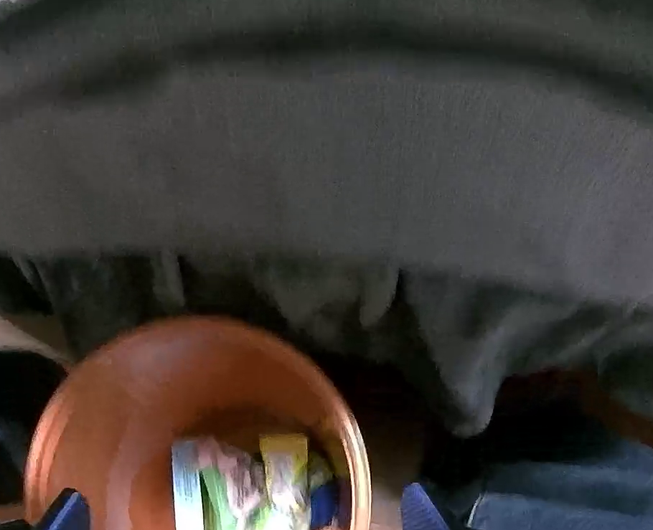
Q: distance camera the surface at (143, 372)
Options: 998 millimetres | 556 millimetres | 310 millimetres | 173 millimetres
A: 310 millimetres
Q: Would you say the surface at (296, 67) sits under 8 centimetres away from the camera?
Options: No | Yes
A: No
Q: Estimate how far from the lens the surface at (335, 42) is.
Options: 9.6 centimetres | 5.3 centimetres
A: 9.6 centimetres
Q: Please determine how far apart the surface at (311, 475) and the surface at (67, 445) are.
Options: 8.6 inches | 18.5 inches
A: 8.6 inches
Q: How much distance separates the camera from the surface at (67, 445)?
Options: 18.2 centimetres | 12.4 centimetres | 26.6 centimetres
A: 26.6 centimetres
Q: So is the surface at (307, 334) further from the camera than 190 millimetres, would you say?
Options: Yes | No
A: Yes
